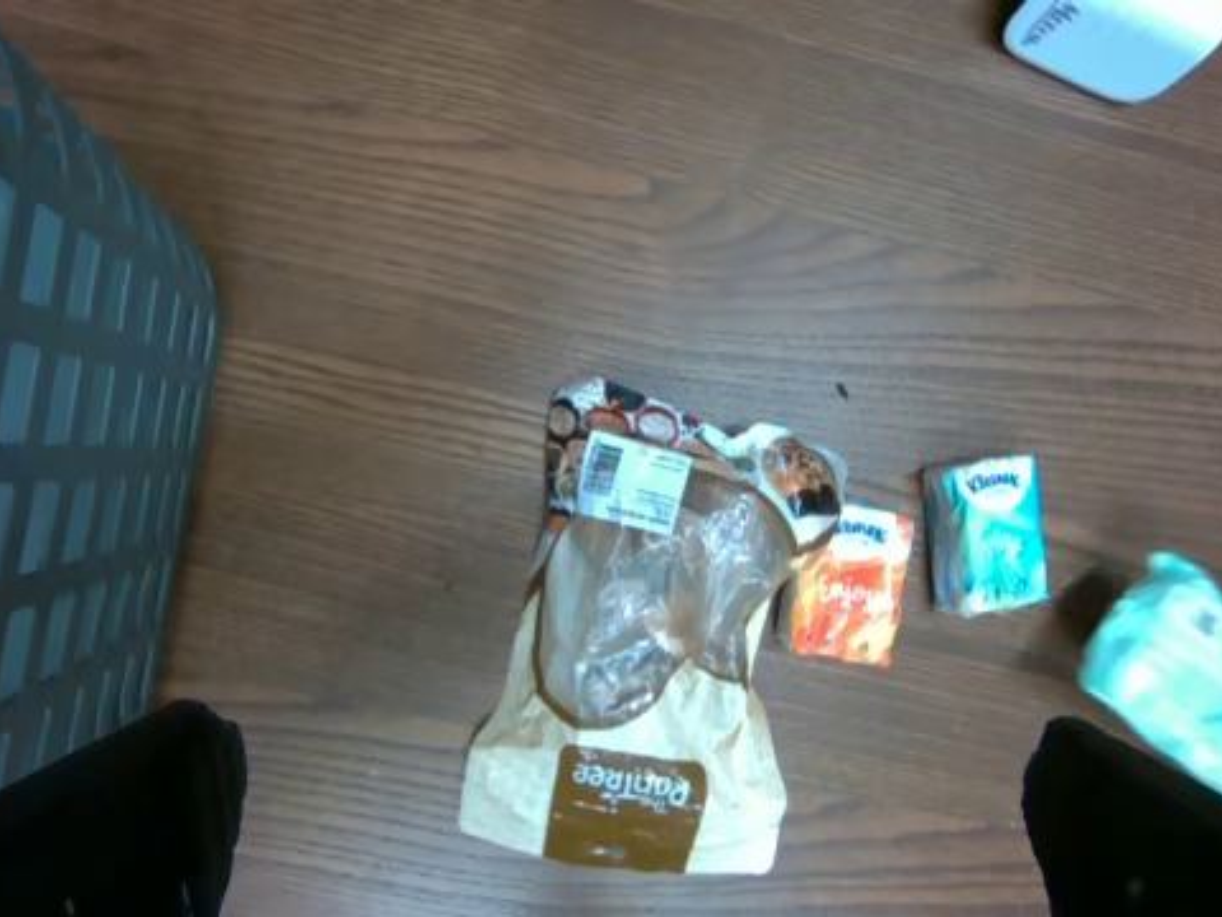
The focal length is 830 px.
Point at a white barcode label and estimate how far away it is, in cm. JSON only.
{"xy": [632, 480], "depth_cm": 37.8}
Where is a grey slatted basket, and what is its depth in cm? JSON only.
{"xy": [16, 327], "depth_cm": 21.0}
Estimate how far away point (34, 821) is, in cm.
6.7
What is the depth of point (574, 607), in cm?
37.8
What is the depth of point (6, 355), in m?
0.206
